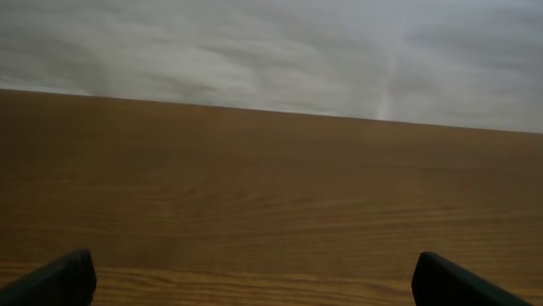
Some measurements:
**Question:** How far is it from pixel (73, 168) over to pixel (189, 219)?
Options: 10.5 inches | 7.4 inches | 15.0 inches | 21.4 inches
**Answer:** 7.4 inches

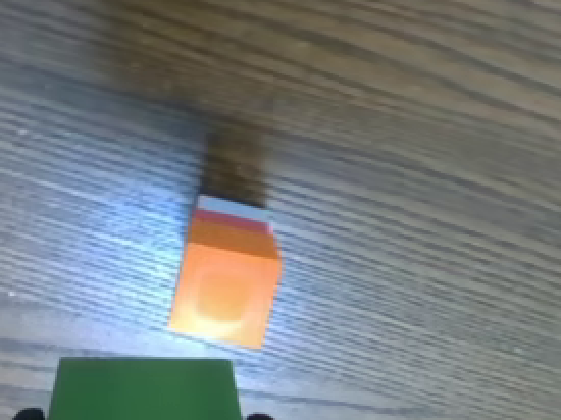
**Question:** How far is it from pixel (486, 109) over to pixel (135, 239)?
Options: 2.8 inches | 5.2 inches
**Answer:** 5.2 inches

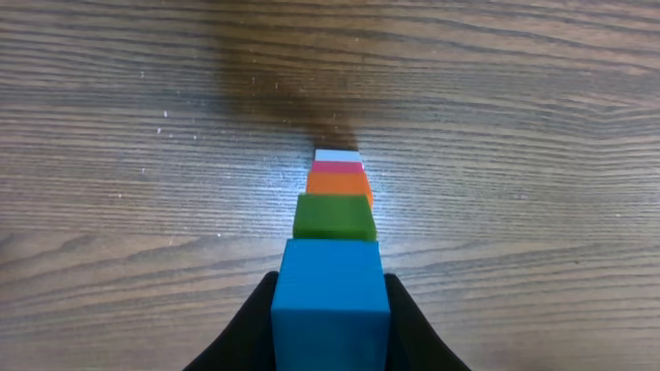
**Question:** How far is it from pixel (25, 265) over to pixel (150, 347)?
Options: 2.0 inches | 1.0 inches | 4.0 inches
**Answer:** 4.0 inches

